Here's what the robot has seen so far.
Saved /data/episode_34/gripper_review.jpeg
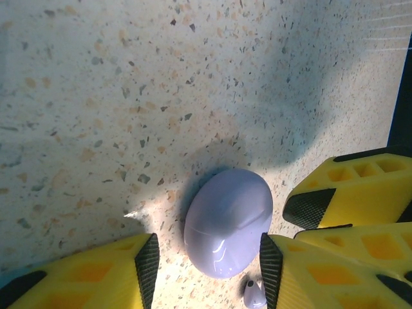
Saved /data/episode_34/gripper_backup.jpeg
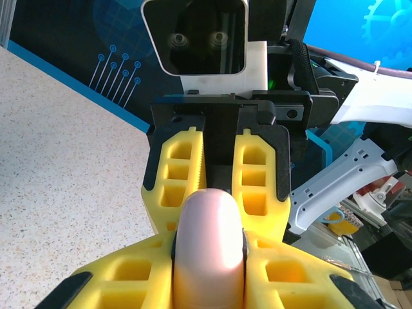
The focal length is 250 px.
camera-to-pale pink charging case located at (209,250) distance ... 6.6 centimeters.
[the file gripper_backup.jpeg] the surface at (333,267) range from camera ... 6.4 centimeters.
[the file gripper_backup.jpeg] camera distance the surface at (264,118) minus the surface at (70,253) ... -22.1 centimeters.
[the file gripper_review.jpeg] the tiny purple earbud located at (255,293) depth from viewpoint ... 15.7 centimeters.
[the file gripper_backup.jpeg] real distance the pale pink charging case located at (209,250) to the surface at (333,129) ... 74.3 centimeters.
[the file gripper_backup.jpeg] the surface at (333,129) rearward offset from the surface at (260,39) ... 59.7 centimeters.
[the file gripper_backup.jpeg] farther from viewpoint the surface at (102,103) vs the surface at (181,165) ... The surface at (102,103).
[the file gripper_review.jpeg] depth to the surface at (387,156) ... 12.5 centimeters.
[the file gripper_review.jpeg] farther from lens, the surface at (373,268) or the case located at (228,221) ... The case located at (228,221).
